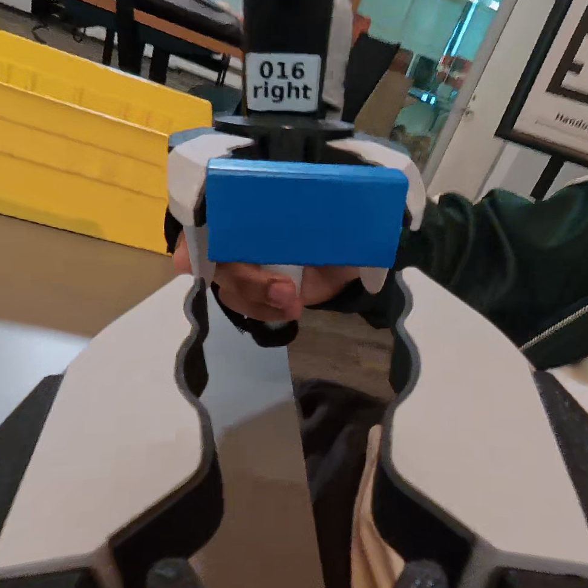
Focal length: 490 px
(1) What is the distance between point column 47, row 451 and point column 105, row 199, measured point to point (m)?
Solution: They're about 0.35 metres apart.
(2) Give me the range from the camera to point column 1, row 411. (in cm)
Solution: Approximately 23 centimetres.
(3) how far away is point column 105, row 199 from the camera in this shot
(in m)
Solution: I'd estimate 0.39 metres.
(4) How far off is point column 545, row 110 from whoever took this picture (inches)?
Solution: Close to 33 inches.
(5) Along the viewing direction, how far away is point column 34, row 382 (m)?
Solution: Depth: 0.26 metres.
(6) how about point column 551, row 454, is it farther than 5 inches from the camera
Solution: No
